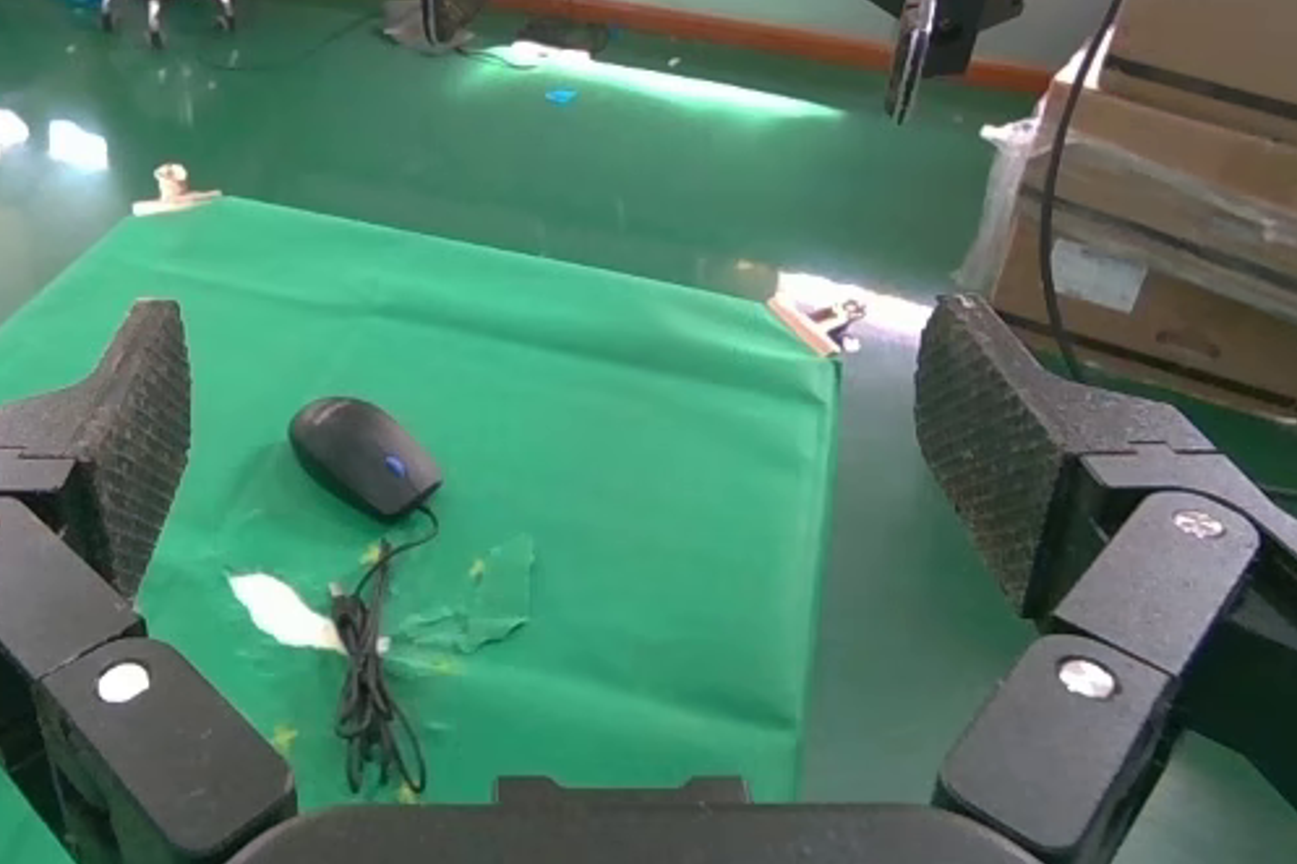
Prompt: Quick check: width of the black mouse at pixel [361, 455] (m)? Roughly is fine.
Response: 0.06 m

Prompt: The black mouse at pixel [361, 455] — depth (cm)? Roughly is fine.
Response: 68 cm

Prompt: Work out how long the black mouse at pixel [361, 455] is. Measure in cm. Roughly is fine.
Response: 10 cm

